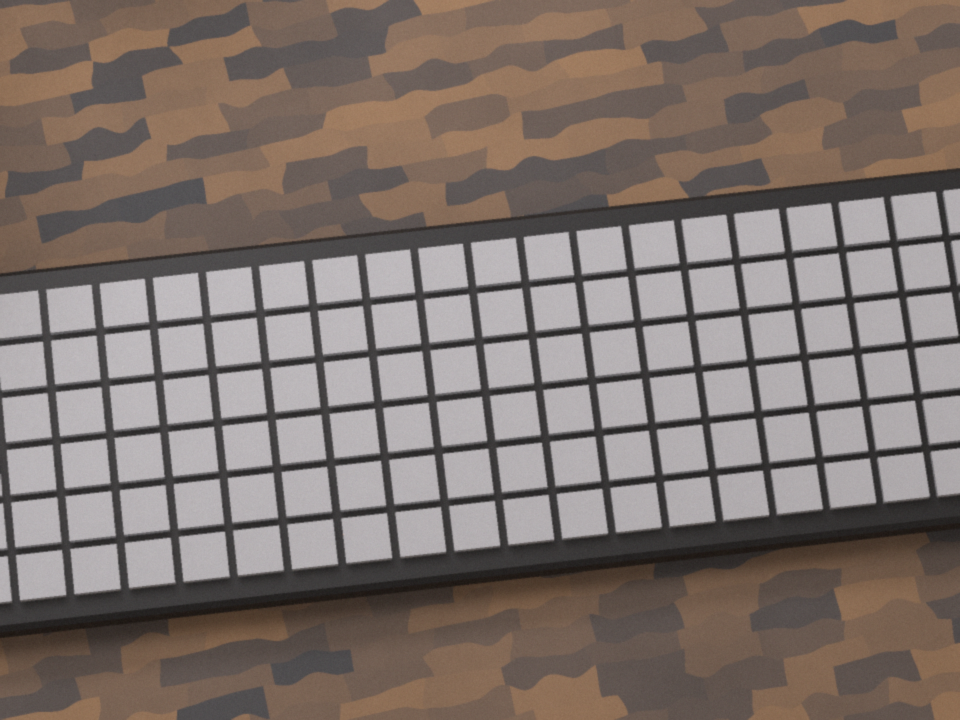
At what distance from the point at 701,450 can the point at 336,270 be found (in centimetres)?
14.5

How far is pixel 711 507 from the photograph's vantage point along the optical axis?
1.316 metres

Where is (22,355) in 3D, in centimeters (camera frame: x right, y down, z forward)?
(-16.2, -0.2, 132.7)

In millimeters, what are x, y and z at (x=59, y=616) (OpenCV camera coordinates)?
(-146, 89, 1305)

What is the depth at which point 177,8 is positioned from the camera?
1381mm

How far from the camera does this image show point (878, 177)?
4.442ft

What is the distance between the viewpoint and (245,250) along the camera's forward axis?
1.342m

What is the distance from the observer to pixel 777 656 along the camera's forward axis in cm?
131.9

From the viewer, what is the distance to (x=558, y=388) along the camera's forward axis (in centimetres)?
132.6

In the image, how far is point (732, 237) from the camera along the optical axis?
52.97 inches

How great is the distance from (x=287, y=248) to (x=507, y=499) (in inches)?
4.76

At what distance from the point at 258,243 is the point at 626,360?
0.464 ft

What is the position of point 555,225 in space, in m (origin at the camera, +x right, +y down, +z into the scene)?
(0.027, -0.048, 1.346)

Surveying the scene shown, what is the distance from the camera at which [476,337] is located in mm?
1334

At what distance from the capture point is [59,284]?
1.337m

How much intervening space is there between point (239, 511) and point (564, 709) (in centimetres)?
13.3

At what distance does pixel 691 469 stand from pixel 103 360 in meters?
0.212

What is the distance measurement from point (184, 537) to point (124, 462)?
0.034 metres
